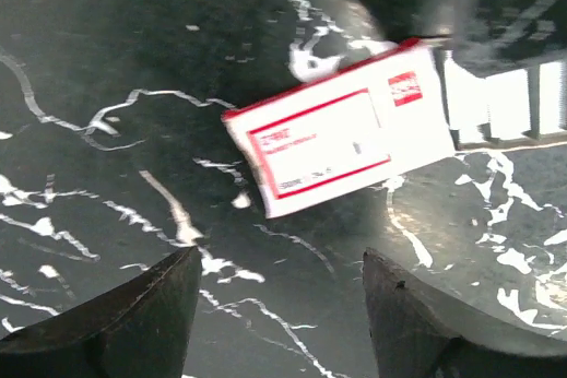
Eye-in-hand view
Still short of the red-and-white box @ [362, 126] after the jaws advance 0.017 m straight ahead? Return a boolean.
True
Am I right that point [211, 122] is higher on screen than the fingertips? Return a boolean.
True.
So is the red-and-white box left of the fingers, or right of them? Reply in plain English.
The red-and-white box is positioned to the gripper's right.
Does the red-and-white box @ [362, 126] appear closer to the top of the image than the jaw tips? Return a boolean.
True.
